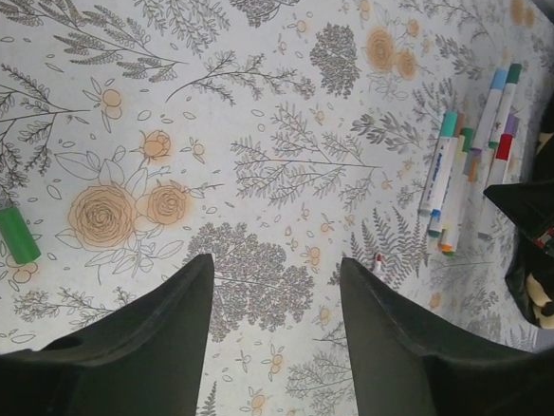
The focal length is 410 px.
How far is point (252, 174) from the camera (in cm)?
31.1
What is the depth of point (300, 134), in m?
0.34
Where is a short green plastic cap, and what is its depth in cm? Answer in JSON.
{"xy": [16, 232], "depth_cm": 21.4}
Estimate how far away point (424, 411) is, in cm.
6.4
